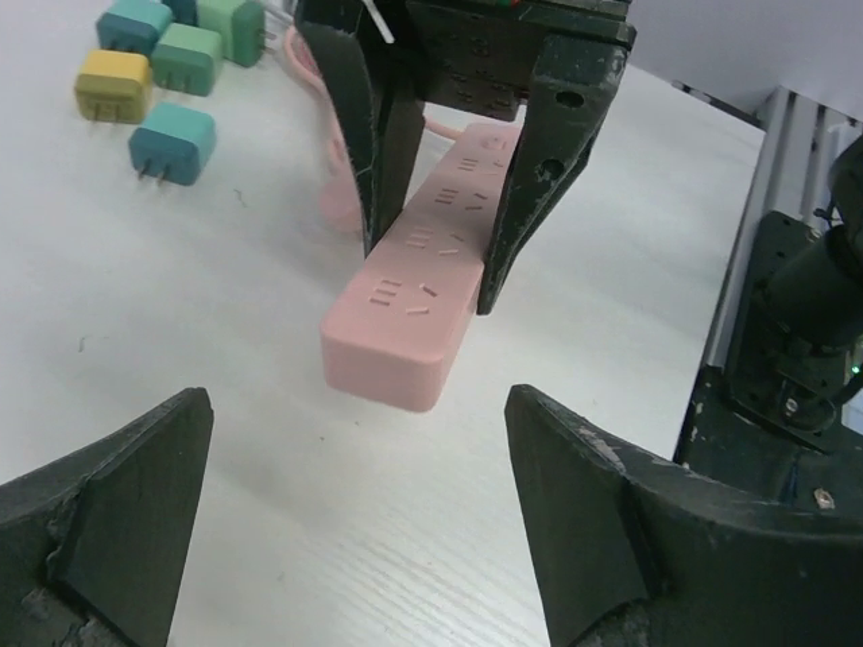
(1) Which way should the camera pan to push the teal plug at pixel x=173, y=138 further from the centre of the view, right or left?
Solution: right
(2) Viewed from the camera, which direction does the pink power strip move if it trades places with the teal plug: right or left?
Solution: left
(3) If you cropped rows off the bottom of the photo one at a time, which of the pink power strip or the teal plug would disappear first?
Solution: the pink power strip
